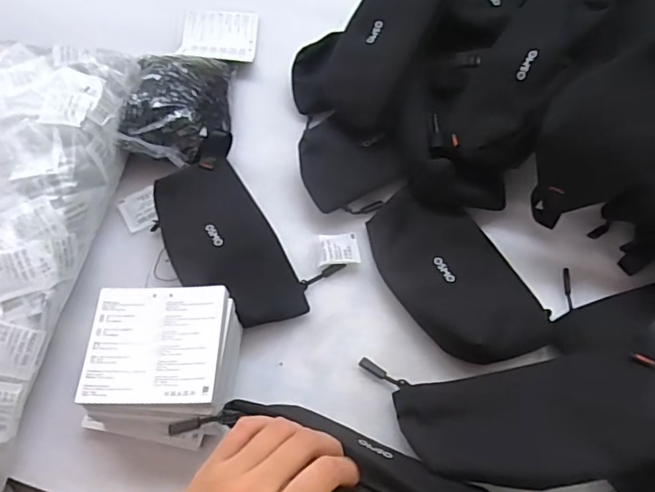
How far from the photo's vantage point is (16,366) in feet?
1.34

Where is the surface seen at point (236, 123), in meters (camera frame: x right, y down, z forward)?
(-0.103, -0.139, 0.593)

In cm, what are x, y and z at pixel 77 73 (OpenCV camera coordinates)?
(-24.5, -16.8, 51.4)

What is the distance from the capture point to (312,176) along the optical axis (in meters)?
0.52

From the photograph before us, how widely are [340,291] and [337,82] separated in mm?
220

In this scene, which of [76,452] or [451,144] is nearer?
[76,452]

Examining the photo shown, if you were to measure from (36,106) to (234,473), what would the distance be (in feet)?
1.32

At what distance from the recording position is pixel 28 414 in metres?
0.43

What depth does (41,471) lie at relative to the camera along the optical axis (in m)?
0.41

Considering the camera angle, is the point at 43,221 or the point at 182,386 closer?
the point at 182,386

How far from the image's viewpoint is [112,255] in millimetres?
507

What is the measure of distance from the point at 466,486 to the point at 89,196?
0.40 meters

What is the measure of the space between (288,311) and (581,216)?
293mm

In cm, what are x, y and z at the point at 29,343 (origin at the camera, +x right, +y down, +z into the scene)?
(-23.7, 7.7, 41.9)

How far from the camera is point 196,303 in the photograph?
0.41 metres

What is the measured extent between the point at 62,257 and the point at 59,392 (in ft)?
0.38

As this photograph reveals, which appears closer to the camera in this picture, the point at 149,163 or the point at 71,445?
the point at 71,445

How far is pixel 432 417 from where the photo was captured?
40.2 cm

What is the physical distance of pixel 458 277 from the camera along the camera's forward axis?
18.17 inches

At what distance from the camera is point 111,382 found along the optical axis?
15.15 inches

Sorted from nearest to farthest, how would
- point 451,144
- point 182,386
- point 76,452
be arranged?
point 182,386
point 76,452
point 451,144

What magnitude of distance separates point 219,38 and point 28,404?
0.46m

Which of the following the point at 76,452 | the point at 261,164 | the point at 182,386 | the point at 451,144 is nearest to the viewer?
the point at 182,386
